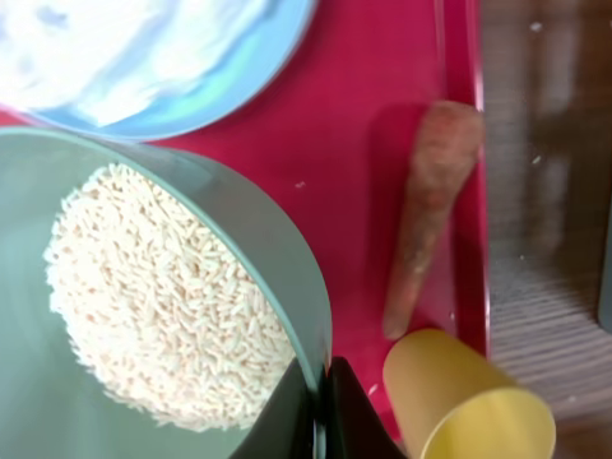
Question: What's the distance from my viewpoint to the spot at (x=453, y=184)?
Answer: approx. 220 mm

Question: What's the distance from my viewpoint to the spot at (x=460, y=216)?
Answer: approx. 254 mm

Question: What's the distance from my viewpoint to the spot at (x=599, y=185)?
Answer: approx. 271 mm

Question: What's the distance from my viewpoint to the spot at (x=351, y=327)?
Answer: approx. 267 mm

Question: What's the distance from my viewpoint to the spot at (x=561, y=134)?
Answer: approx. 258 mm

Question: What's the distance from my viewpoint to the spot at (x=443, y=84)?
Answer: approx. 237 mm

